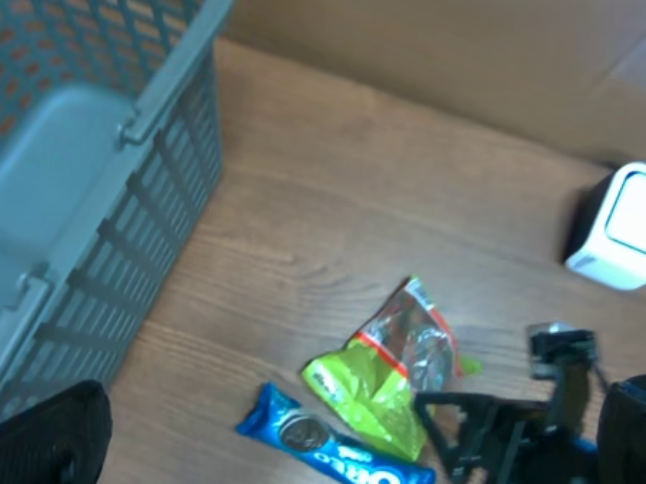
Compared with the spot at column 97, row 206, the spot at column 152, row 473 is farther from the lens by 0.201 meters.
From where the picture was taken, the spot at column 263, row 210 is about 0.556 meters away.
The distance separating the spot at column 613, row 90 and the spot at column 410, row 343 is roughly 0.350 meters.
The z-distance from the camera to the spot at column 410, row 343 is 0.468 meters.
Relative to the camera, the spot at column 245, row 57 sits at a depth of 0.623 meters.
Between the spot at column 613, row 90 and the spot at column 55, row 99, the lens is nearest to the spot at column 613, row 90.
